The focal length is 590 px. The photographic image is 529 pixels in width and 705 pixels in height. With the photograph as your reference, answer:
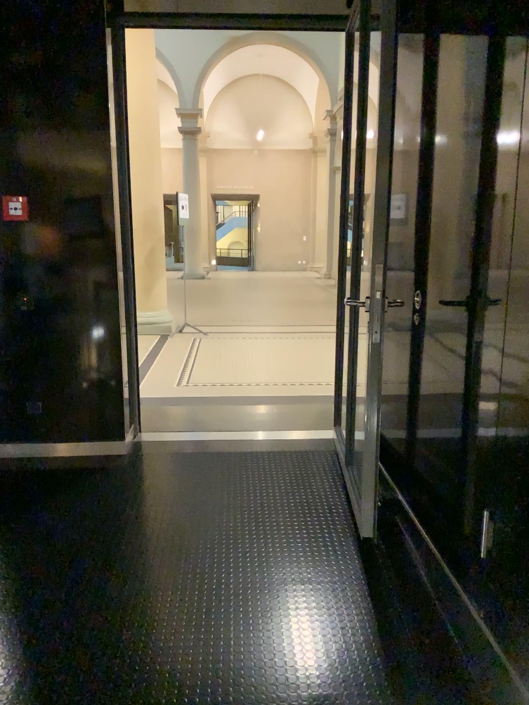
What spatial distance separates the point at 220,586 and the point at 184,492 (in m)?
0.83

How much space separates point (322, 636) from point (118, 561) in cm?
95

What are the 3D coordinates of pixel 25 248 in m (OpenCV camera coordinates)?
(-1.36, -0.55, 3.33)

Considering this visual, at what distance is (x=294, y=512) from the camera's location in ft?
9.69

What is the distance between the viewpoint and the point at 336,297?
3100 mm

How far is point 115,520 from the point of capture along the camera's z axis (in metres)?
2.86

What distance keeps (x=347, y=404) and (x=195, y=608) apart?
137 centimetres

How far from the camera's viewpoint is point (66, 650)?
205 centimetres

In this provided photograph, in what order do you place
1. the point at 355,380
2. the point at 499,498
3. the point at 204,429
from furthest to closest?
the point at 204,429 → the point at 355,380 → the point at 499,498

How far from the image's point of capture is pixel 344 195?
2.96 meters

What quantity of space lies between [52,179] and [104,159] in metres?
0.31

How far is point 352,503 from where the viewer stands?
280 cm

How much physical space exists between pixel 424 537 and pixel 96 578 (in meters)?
1.38

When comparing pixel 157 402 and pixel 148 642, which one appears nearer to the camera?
pixel 148 642

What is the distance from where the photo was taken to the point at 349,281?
3029mm

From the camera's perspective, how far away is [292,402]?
182 inches

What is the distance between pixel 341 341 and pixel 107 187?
1.56 meters

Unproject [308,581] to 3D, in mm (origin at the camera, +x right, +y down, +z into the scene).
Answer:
(186, 973, 2410)

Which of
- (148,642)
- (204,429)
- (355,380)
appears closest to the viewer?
(148,642)

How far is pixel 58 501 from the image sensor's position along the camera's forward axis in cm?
302

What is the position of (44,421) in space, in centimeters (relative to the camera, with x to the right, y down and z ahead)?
(-135, 47, 360)

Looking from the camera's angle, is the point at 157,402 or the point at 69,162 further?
the point at 157,402
